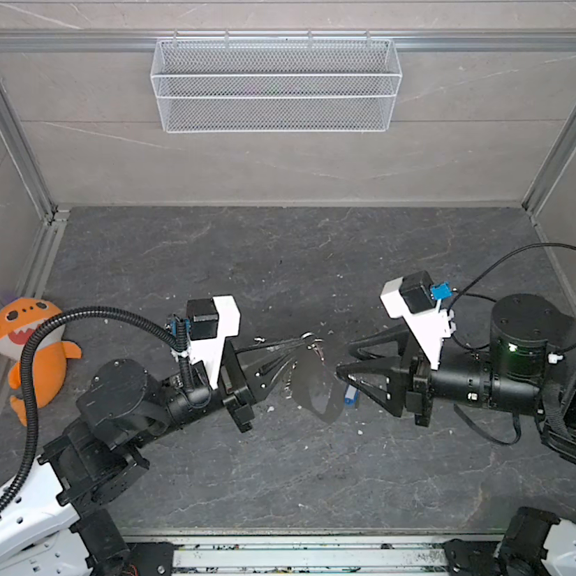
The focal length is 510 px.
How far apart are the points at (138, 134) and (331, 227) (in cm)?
48.4
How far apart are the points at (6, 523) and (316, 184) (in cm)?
92.9
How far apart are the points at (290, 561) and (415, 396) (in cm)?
43.9
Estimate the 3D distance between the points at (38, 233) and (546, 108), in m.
1.19
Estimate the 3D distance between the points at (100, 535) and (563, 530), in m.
0.59
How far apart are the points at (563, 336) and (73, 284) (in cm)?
93.9
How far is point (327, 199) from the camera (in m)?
1.25
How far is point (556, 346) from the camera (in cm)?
41.9
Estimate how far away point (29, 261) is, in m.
1.19
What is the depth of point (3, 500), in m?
0.47
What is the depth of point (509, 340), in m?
0.44
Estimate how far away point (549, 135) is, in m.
1.10
